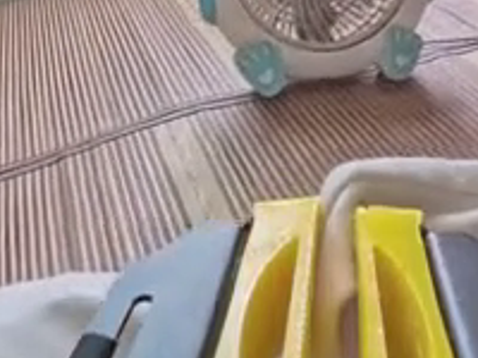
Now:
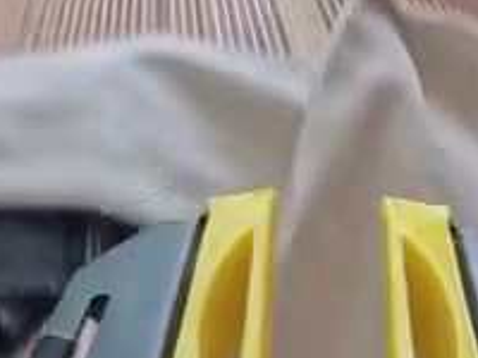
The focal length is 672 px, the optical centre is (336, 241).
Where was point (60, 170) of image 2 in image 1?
out of view
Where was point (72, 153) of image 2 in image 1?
out of view
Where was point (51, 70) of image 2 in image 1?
out of view
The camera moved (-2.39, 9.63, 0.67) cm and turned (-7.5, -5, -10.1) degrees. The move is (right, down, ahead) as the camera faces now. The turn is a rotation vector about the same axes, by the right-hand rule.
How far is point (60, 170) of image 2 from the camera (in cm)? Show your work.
Same point in image 1: out of view, so can't triangulate
Depth: about 43.7 cm
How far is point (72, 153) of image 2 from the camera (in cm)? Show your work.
Same point in image 1: out of view, so can't triangulate
Depth: about 44.6 cm
